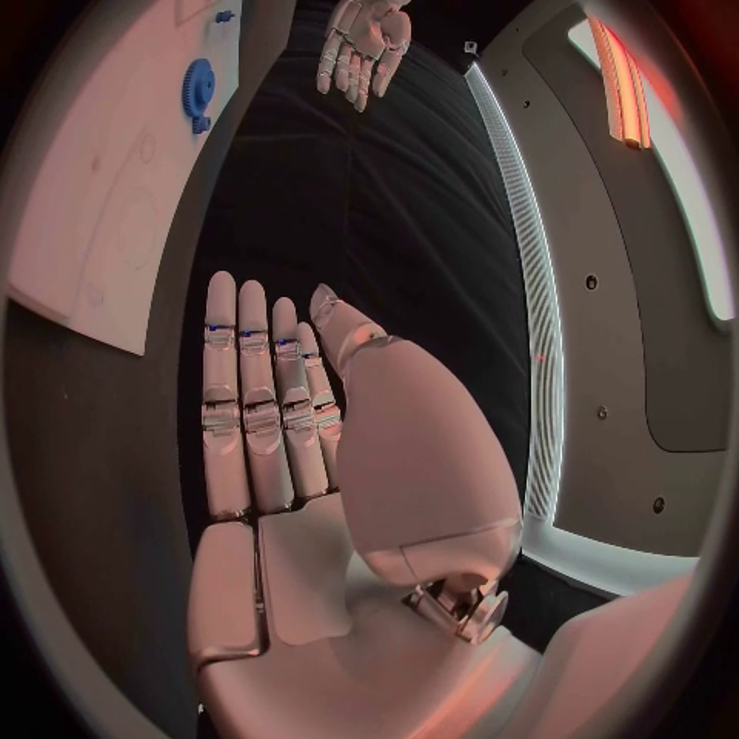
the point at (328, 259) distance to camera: 0.615 m
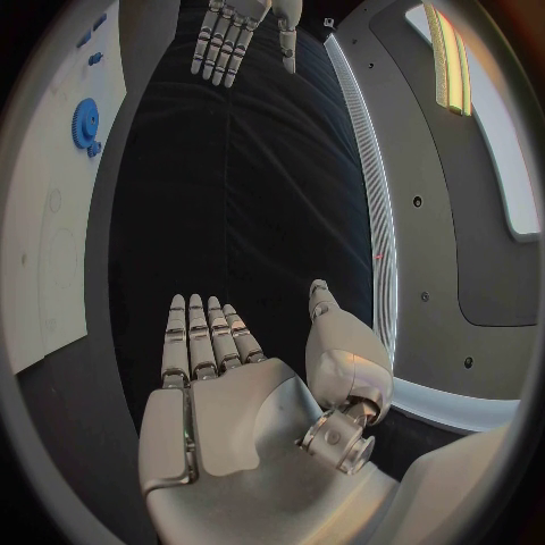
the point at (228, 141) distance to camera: 0.638 m
